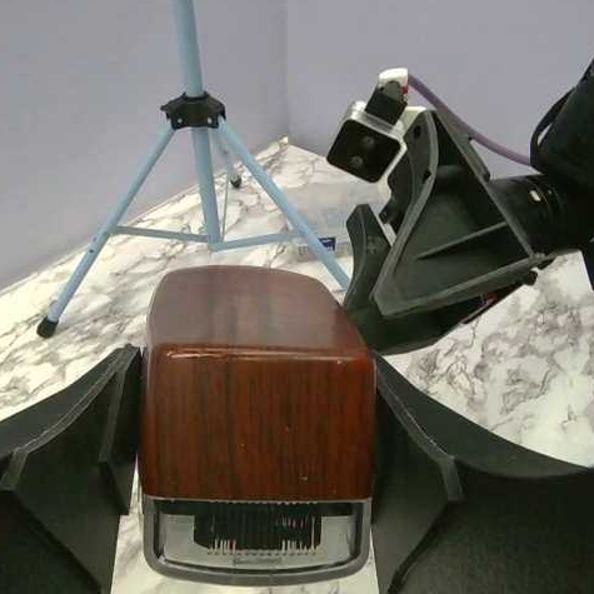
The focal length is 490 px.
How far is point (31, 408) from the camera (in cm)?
9.6
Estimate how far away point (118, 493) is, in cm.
11.6
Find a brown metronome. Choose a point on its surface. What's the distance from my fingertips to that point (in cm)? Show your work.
Where the fingertips would meet: pixel (249, 362), depth ~ 14.9 cm
Brown metronome: pixel (258, 443), depth ~ 10.1 cm
Ahead = object depth - fingertip depth = 10.1 - 14.9 = -4.8 cm
Right of the fingertips ~ 0.4 cm
Down from the fingertips ~ 1.1 cm
Total distance = sqrt(ahead**2 + right**2 + down**2) = sqrt((-4.8)**2 + 0.4**2 + 1.1**2) = 4.9 cm
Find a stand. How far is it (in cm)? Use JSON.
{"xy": [196, 111], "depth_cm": 51.5}
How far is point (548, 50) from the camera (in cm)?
62.3
